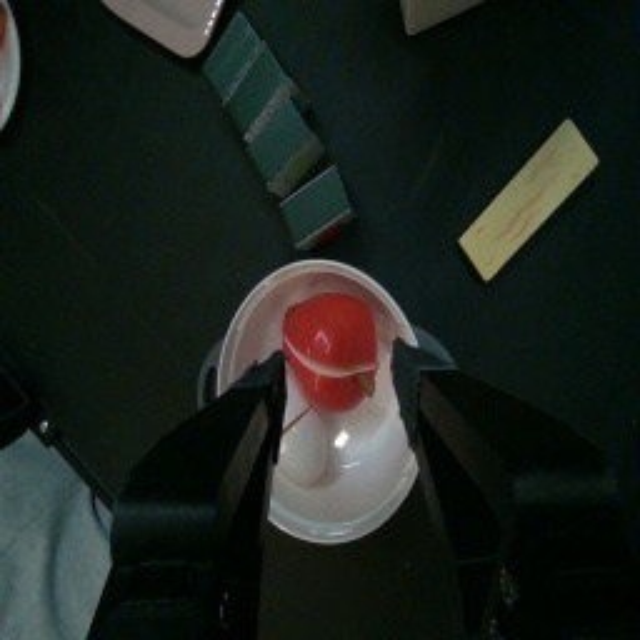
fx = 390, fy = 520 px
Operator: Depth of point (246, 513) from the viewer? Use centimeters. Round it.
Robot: 11 centimeters
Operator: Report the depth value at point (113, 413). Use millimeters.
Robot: 315 millimeters
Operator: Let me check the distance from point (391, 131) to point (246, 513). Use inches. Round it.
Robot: 8 inches
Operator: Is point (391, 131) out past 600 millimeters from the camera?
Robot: no
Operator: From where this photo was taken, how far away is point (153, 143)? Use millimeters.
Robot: 290 millimeters
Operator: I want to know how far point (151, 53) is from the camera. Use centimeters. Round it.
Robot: 29 centimeters
